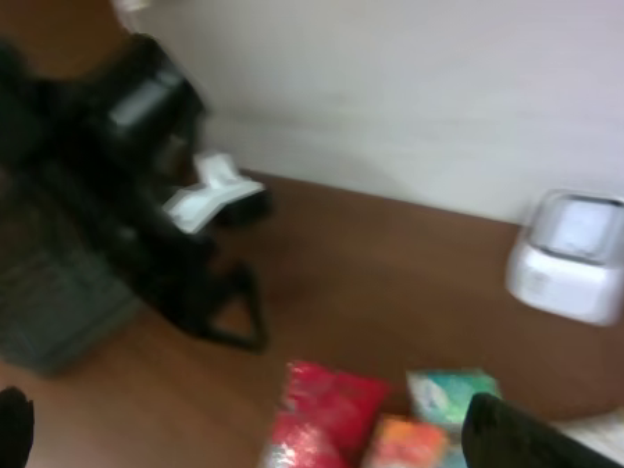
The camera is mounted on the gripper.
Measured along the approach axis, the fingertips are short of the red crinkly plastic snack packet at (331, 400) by 0.27 m.
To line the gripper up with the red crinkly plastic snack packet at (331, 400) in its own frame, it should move 0.08 m right and 0.25 m down.
